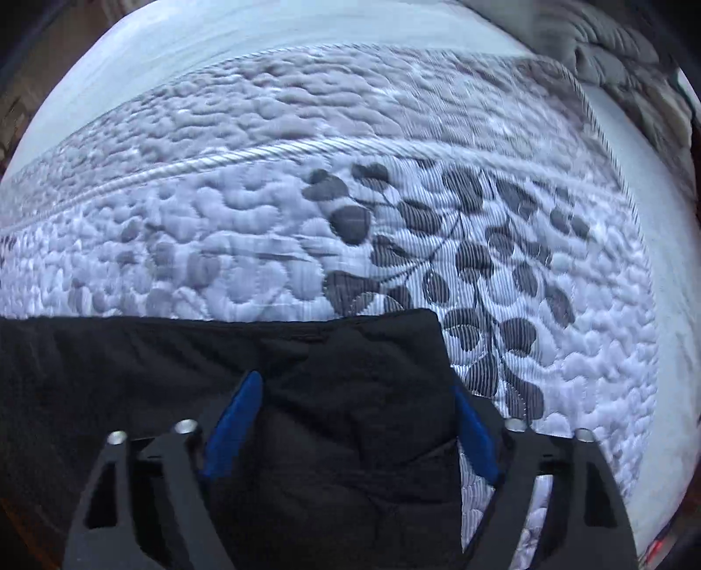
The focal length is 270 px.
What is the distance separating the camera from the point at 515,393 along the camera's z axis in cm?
12.6

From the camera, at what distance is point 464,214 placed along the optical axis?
15.0 cm

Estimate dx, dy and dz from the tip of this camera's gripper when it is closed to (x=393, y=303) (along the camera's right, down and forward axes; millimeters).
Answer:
(21, -33, 8)

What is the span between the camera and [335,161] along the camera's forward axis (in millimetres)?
156

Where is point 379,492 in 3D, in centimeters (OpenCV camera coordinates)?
(1.4, 9.4, 10.3)

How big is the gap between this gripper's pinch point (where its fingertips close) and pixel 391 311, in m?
0.036

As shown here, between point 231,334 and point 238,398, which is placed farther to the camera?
point 231,334

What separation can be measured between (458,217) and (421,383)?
100mm

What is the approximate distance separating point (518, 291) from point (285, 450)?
0.514 feet

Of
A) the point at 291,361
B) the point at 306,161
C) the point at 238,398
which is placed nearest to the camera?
the point at 238,398

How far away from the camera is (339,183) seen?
152 mm

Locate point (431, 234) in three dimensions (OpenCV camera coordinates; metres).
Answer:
(0.047, -0.036, 0.147)

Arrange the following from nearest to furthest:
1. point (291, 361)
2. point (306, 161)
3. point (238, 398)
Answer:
point (238, 398) < point (291, 361) < point (306, 161)

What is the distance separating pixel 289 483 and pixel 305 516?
0.063 feet

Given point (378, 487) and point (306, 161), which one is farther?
point (306, 161)

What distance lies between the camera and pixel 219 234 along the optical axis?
142mm

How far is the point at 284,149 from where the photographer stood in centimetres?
15.7

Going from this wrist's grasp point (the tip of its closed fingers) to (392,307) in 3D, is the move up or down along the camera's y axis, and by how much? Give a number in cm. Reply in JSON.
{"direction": "up", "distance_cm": 3.1}

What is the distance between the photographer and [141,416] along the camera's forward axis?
0.361 ft

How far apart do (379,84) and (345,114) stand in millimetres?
57

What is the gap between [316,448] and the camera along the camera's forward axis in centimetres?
11.2

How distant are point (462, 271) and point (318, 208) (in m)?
0.090

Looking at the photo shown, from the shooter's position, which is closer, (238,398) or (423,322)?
(238,398)

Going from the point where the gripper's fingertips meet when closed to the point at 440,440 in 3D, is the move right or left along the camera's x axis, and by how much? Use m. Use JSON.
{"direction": "right", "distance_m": 0.042}

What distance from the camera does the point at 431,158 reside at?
15.9 cm

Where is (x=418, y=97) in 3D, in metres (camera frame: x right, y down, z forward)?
(0.057, -0.168, 0.175)

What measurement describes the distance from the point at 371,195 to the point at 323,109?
91 mm
